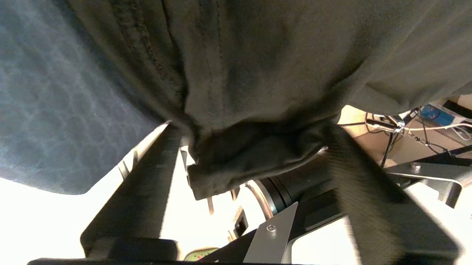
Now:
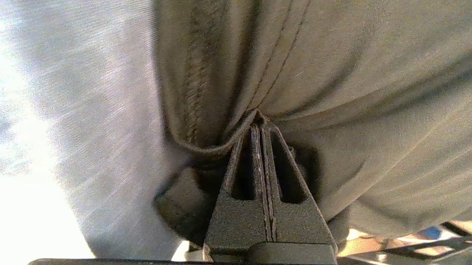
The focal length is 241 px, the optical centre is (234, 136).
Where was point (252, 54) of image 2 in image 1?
out of view
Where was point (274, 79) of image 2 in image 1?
out of view
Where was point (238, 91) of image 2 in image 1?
out of view
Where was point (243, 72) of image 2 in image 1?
out of view
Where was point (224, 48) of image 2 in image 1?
out of view
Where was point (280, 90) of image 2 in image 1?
out of view
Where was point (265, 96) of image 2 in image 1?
out of view
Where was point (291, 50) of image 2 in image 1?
out of view
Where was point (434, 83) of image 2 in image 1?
out of view
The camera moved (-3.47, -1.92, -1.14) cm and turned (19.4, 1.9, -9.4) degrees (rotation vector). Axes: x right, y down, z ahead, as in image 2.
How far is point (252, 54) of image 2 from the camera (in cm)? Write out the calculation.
Match in image 1: out of view, so can't triangulate
Depth by eye ≈ 11.9 cm
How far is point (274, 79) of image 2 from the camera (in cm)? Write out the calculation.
Match in image 1: out of view, so can't triangulate
Depth by eye ≈ 13.4 cm
